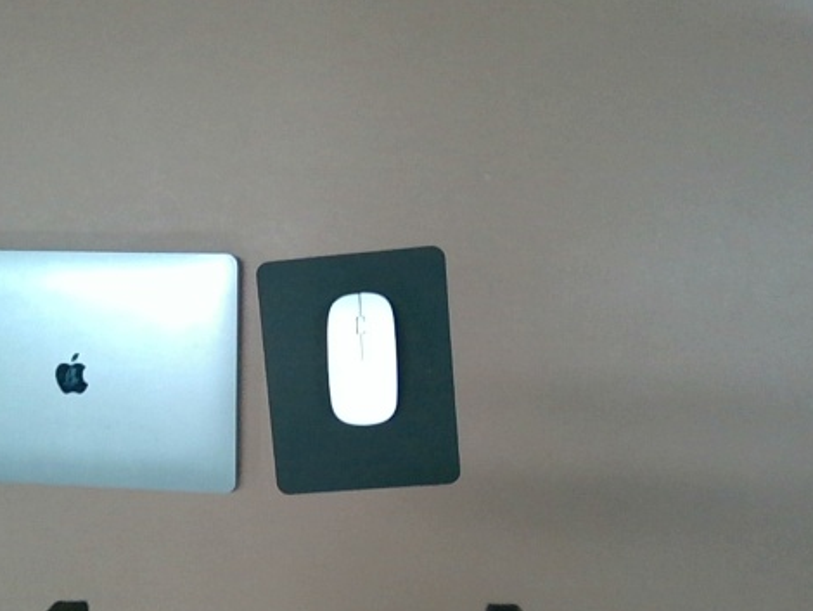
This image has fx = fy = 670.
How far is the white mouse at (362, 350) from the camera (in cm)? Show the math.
True size ~ 11.3 cm
Edges: (362, 293), (362, 424)
Apparent size = 424 - 293 = 131 px
Depth = focal length * true size / apparent size = 670 * 11.3 / 131 = 57.8 cm
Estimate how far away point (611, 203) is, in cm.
56.2
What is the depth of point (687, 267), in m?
0.563
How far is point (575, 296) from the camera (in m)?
0.572
